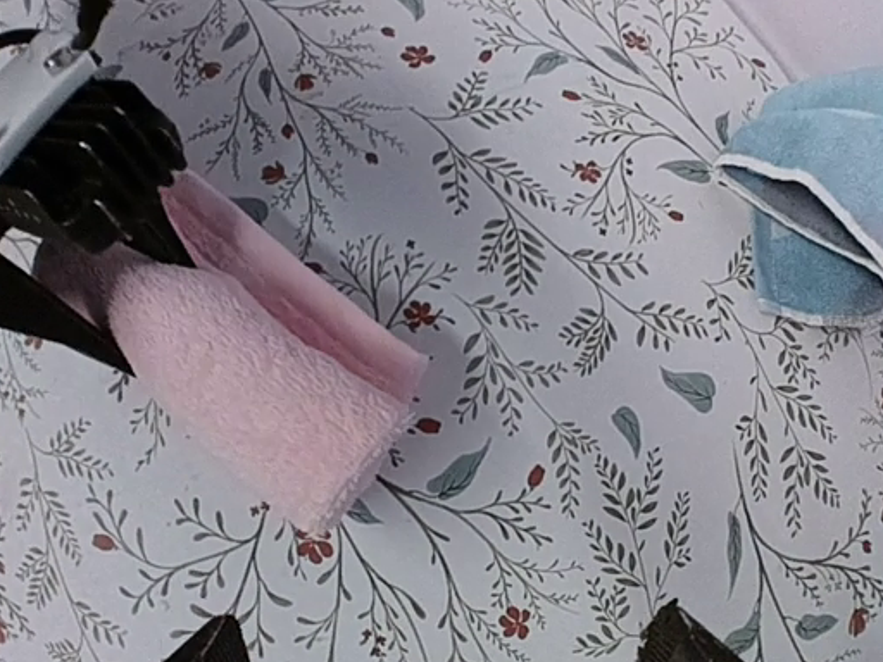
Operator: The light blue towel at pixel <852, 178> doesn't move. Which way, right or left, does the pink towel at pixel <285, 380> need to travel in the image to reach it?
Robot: Right
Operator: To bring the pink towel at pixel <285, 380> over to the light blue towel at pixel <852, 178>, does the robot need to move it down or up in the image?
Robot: Up
